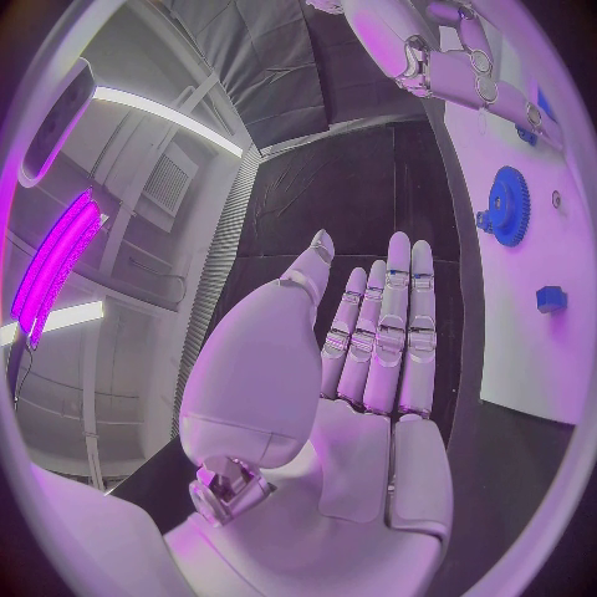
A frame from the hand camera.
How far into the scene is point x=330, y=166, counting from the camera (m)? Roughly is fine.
0.9 m
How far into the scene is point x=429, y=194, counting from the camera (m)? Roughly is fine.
0.5 m
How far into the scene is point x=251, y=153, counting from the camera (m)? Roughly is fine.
1.6 m
